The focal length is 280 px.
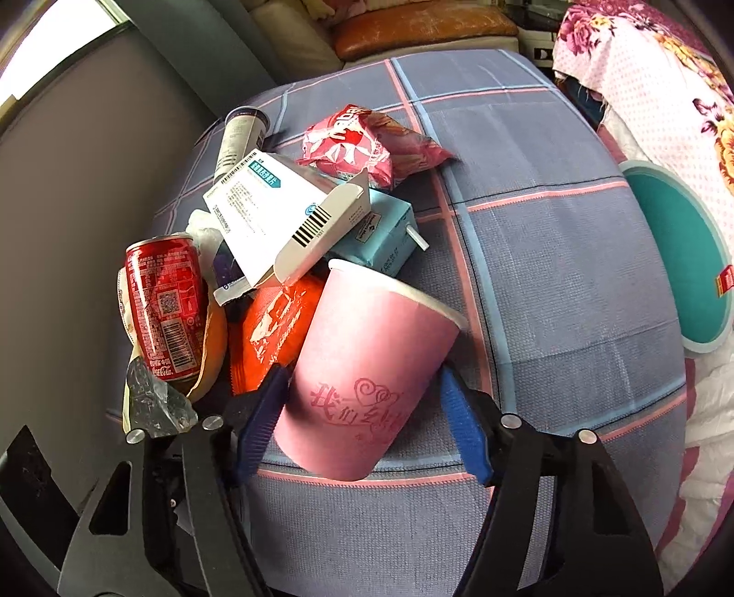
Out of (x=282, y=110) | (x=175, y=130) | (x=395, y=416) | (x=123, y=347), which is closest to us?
(x=395, y=416)

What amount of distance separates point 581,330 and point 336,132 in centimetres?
19.0

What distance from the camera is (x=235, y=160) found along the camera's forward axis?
0.241 metres

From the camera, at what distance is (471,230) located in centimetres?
17.1

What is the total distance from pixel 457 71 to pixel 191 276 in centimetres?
35.8

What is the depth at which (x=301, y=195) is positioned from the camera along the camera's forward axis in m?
0.146

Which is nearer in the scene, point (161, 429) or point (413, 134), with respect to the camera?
point (161, 429)

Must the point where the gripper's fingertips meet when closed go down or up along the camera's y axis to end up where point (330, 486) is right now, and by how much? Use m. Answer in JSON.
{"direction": "down", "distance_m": 0.075}

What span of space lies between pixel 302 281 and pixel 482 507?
16.0 cm

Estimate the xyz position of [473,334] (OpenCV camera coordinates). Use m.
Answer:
(0.061, 0.021, 0.146)

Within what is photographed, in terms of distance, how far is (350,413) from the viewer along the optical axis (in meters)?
0.101

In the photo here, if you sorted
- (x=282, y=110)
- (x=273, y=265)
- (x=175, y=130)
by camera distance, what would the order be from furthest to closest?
(x=175, y=130) → (x=282, y=110) → (x=273, y=265)

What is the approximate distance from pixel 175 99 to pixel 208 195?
2.136 feet

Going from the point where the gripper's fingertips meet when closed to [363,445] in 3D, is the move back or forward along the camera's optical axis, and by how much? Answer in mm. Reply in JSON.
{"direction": "back", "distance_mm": 25}

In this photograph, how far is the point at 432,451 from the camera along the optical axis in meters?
0.131

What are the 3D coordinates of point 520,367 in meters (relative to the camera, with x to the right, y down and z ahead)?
(0.085, 0.038, 0.131)

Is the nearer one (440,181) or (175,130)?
(440,181)

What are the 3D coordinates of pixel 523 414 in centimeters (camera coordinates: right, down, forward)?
(8.5, 6.3, 12.2)

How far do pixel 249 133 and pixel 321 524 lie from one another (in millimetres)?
357

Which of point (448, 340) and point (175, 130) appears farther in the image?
point (175, 130)

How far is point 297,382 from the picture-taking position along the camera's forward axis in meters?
0.112

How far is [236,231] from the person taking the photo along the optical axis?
0.513 ft

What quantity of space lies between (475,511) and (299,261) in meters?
0.160

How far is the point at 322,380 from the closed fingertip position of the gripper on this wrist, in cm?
3.0

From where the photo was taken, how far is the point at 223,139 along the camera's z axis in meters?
0.258

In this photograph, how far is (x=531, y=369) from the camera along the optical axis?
128mm

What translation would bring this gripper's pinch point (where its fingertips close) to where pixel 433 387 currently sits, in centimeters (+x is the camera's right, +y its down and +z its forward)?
(3.7, 1.3, 1.4)
